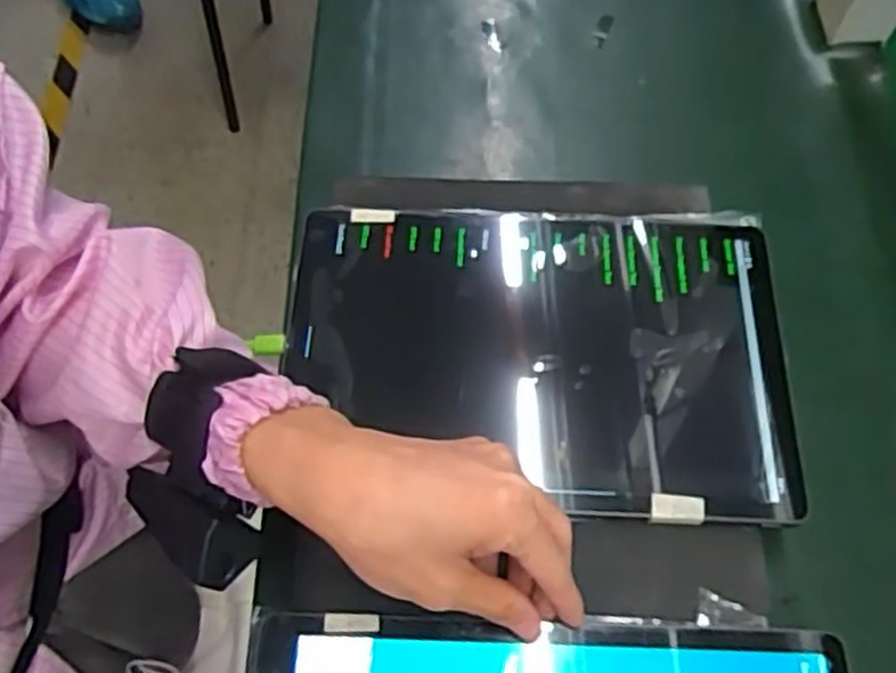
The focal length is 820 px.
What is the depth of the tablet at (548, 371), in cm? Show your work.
Edge pixels: (280, 362), (786, 368)
True size ≈ 26.0 cm
Apparent size = √((786 - 280)² + (368 - 362)²) = 506 px
Distance from the camera = focal length · true size / apparent size = 820 · 26.0 / 506 = 42.1 cm
